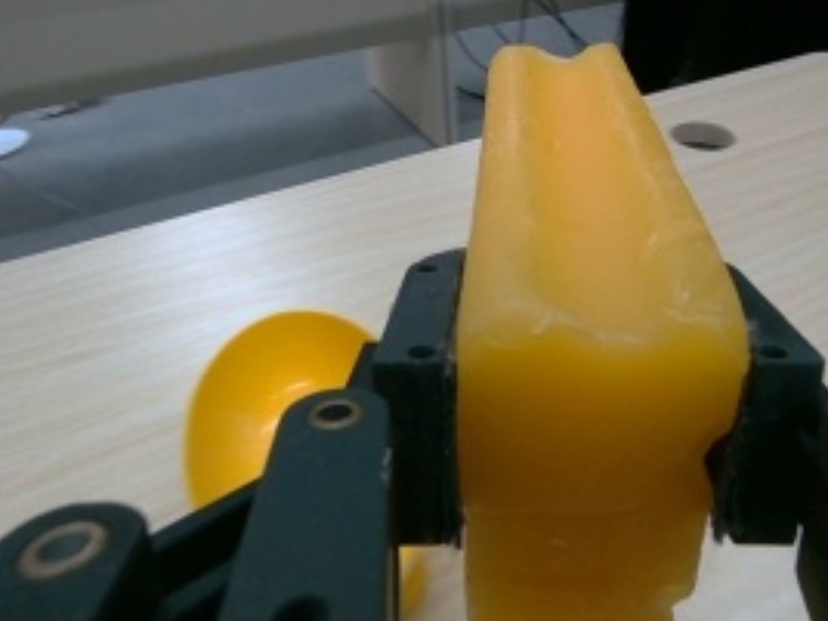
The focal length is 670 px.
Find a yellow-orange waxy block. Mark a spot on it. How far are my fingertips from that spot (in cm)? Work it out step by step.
Where the fingertips would meet: pixel (570, 301), depth ≈ 11.4 cm
Yellow-orange waxy block: pixel (600, 341), depth ≈ 7.0 cm
Forward = object depth − fingertip depth = 7.0 − 11.4 = -4.4 cm
Right of the fingertips ≈ 0.0 cm
Down from the fingertips ≈ 0.1 cm
Straight-line distance = √(forward² + right² + down²) = √((-4.4)² + 0.0² + 0.1²) = 4.4 cm
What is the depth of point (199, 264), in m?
0.39
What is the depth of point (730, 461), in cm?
7.5
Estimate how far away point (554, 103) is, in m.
0.14
